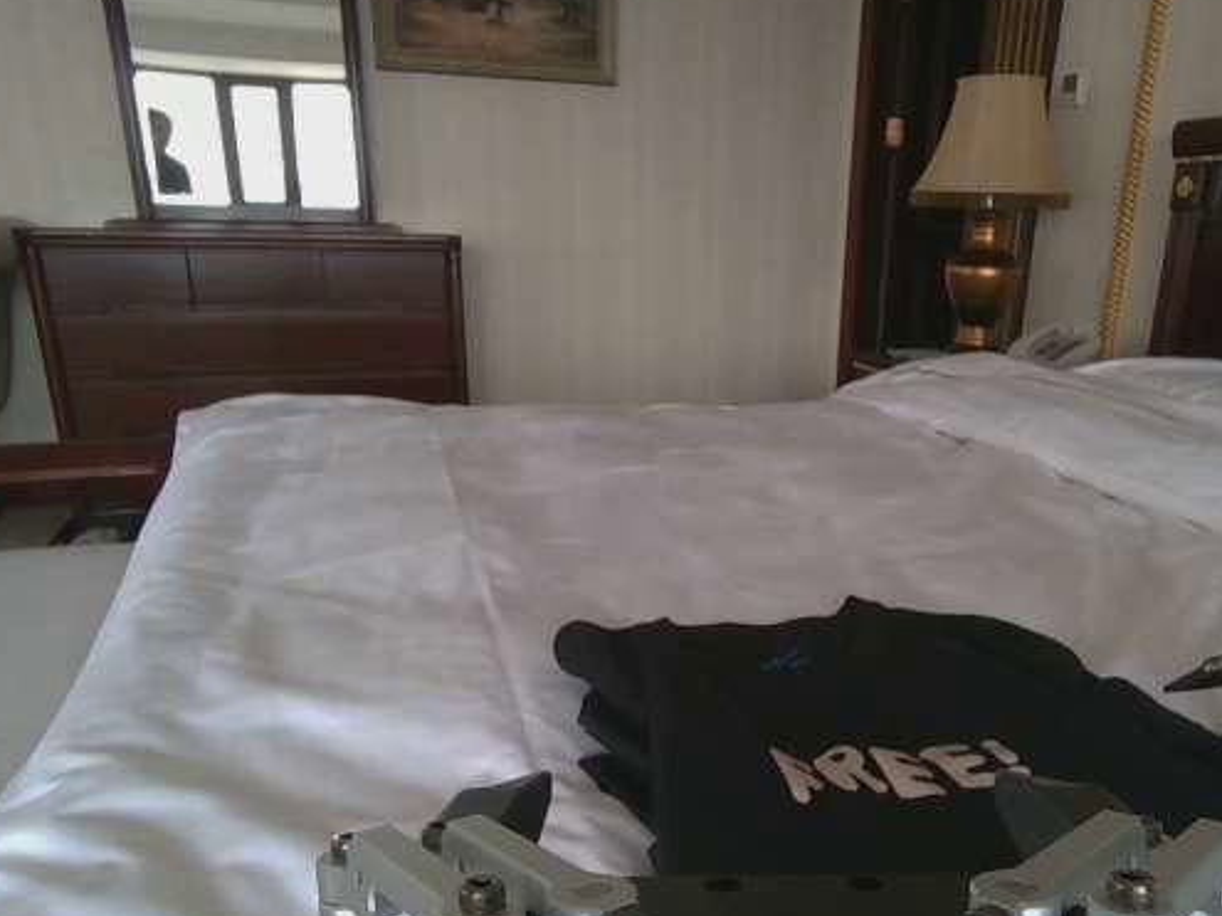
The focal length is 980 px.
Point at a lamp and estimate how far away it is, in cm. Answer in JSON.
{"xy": [991, 166], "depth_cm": 251.5}
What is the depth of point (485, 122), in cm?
333.0
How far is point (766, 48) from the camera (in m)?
3.58
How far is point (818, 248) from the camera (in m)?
3.91
